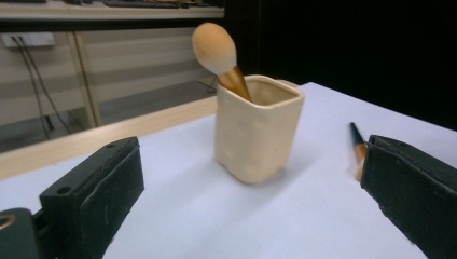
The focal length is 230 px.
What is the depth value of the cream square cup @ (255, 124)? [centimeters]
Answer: about 23.9 cm
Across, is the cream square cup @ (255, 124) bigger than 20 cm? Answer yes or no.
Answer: no
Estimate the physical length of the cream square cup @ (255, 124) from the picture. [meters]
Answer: about 0.135 m
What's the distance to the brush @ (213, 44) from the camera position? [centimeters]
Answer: about 23.3 cm
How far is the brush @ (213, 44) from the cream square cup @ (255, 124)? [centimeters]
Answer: about 9.0 cm
